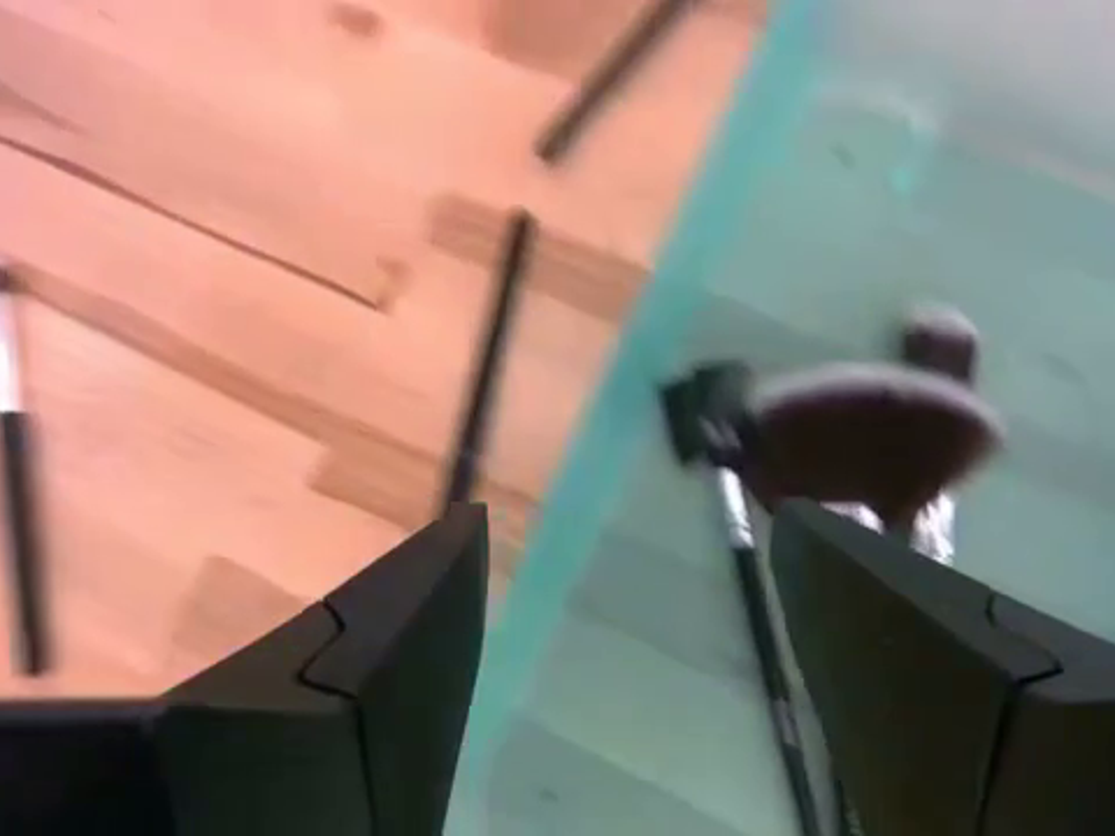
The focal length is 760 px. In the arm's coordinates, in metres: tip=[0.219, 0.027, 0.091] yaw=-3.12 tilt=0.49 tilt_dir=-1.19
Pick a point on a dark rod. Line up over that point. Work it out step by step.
Dark rod: at (623, 56)
Spot straight below the gripper: (683, 515)
Offset right in the image ≈ -0.016 m
Offset up in the image ≈ 0.137 m
Image right, in the arm's axes = (cos(yaw), sin(yaw)) = (cos(-3.12), sin(-3.12)) = (-1.000, -0.022)
Image up, in the arm's axes = (-sin(yaw), cos(yaw)) = (0.022, -1.000)
Move = offset right × image right + offset up × image up = -0.016 × (-1.000, -0.022) + 0.137 × (0.022, -1.000) = (0.019, -0.137) m
Goal = tip + move = (0.219, 0.027) + (0.019, -0.137) = (0.238, -0.110) m
Length of the move = √(0.019² + (-0.137)²) = 0.138 m
Lined up before the move (within 0.02 m)? 0.138 ≥ 0.02, so no
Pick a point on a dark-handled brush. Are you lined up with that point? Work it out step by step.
Dark-handled brush: at (1, 337)
Spot straight below the gripper: (683, 515)
Offset right in the image ≈ -0.223 m
Offset up in the image ≈ 0.057 m
Image right, in the arm's axes = (cos(yaw), sin(yaw)) = (cos(-3.12), sin(-3.12)) = (-1.000, -0.022)
Image up, in the arm's axes = (-sin(yaw), cos(yaw)) = (0.022, -1.000)
Move = offset right × image right + offset up × image up = -0.223 × (-1.000, -0.022) + 0.057 × (0.022, -1.000) = (0.224, -0.052) m
Goal = tip + move = (0.219, 0.027) + (0.224, -0.052) = (0.443, -0.025) m
Length of the move = √(0.224² + (-0.052)²) = 0.230 m
Lined up (within 0.02 m)? 0.230 ≥ 0.02, so no
